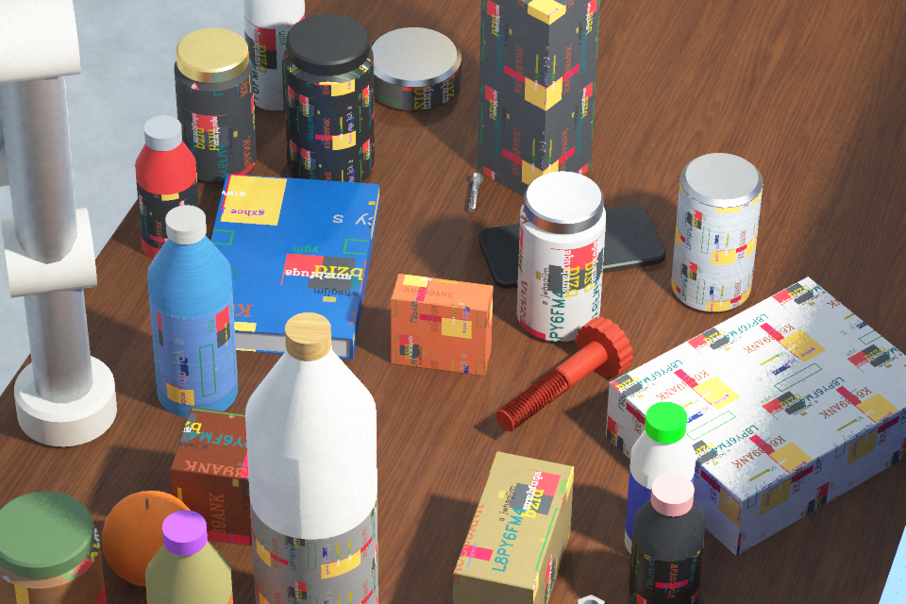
how far away is the spot at pixel <307, 63> from the camera in this shot
Give it in m. Tell me briefly.
Somewhere near 2.34 m.
Is it more than 5.6 m from the camera to the can seen at <415, 69>?
no
Distance of the bottle seen at <667, 545> from the lens (m)? Tell me briefly.
About 2.02 m from the camera.
What is the distance between the camera and the box seen at <516, 533> (m)? Answer in a sentence.
It's roughly 2.04 m from the lens.
does the bolt seen at <593, 355> sit further than 3.9 m away from the lens
no
How much more distant than the spot at pixel <221, 460> is the spot at pixel <77, 7> (m)? Tell me briefly.
Looks like 1.86 m.
Pick the farther one: the spot at pixel <623, 334> or the spot at pixel <126, 196>. Tell me briefly.
Looks like the spot at pixel <126, 196>.
